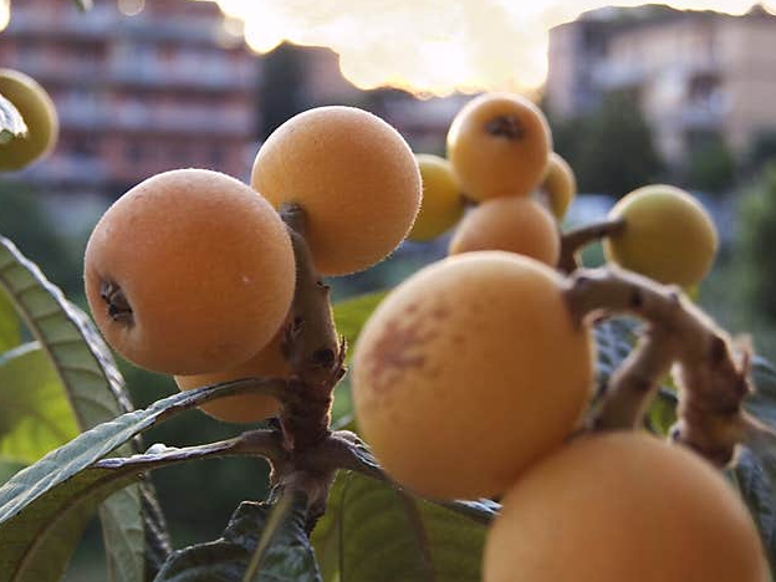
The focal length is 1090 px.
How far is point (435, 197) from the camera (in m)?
0.394
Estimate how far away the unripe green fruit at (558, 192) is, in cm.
40.8
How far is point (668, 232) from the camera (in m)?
0.366
